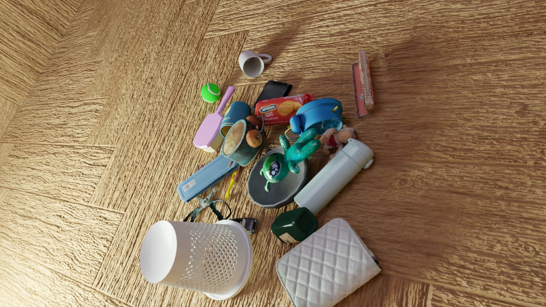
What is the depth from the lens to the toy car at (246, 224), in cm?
100.9
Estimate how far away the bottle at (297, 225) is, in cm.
90.0
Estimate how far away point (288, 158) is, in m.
0.905
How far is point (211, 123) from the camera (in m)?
1.230
